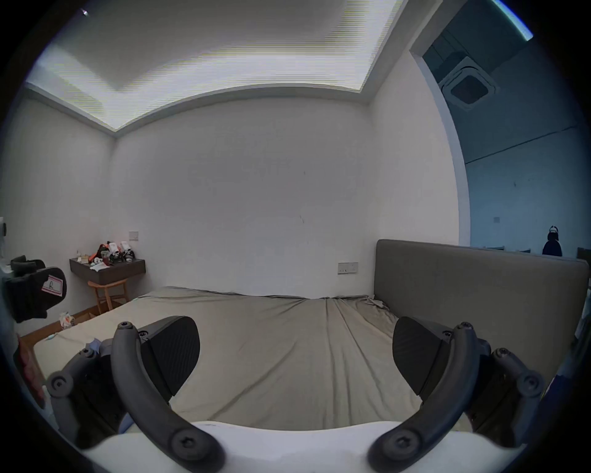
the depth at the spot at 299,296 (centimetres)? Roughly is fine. 145 centimetres
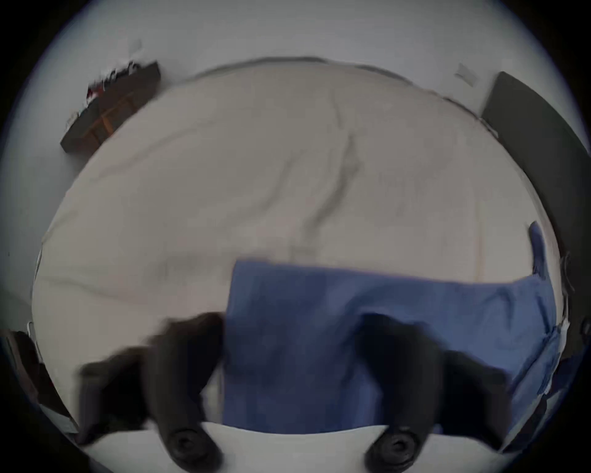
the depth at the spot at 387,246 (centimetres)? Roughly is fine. 12 centimetres
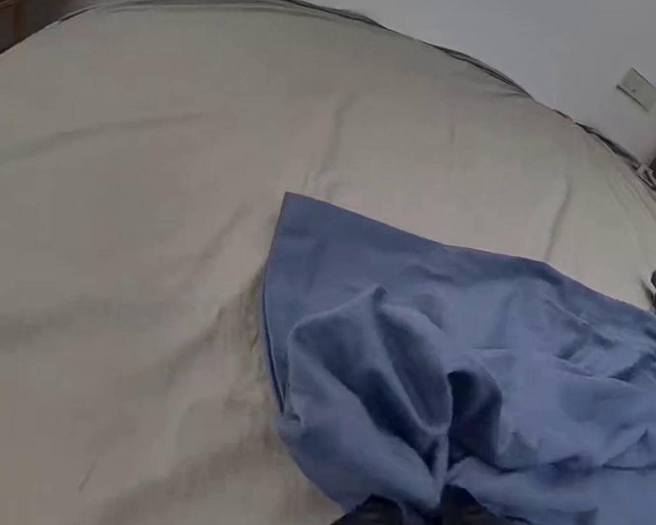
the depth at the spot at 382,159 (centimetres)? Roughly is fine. 40 centimetres
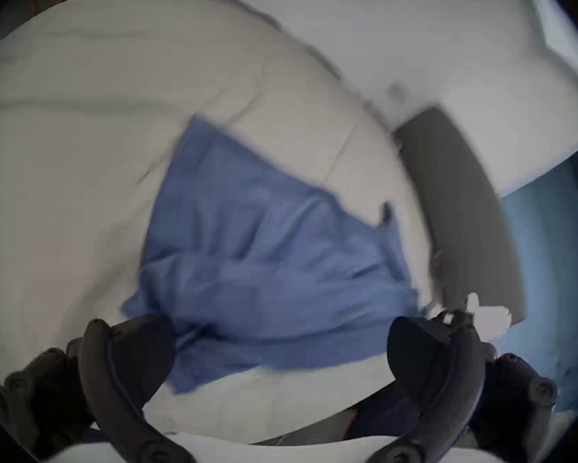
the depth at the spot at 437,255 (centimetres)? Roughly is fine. 87 centimetres
